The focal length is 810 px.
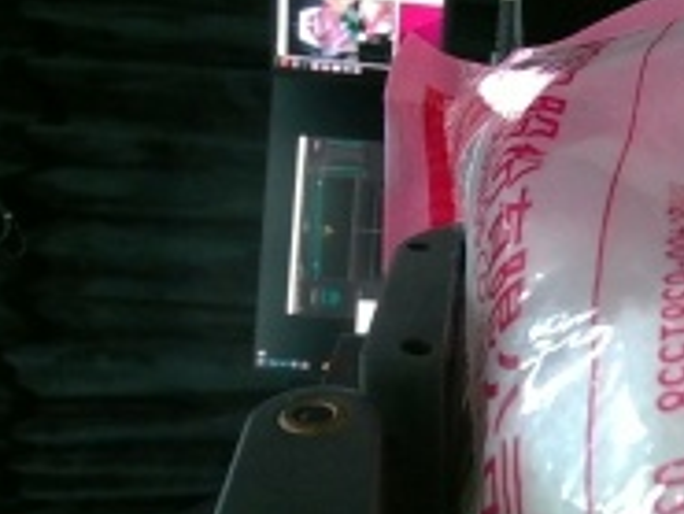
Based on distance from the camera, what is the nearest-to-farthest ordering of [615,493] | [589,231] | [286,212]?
[615,493] < [589,231] < [286,212]

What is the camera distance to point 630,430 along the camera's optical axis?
69 mm

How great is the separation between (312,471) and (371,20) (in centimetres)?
191.4

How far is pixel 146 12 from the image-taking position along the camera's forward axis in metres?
2.351

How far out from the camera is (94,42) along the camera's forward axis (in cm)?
237.6

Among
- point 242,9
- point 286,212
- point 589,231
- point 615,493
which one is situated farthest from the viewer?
point 242,9

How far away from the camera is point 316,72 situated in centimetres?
190.2

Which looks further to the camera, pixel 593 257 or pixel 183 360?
pixel 183 360

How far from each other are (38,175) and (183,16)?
1.921ft

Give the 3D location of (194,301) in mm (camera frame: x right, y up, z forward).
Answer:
(-394, -126, 2362)

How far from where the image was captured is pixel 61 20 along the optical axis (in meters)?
2.387

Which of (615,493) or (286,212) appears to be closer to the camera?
(615,493)

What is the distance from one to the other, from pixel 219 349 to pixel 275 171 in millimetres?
658

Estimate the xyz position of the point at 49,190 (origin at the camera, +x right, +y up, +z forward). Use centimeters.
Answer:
(-77.3, 17.7, 241.2)

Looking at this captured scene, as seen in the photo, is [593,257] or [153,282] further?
[153,282]

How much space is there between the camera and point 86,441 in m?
2.426

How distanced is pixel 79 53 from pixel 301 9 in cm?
75.6

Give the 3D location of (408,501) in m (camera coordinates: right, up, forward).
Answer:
(0.007, -0.025, 0.081)

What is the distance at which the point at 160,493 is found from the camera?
240.3 centimetres

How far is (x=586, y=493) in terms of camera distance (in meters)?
0.069

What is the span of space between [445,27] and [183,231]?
941 millimetres

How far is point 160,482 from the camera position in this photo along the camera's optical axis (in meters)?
2.401

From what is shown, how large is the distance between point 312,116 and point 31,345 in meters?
1.103
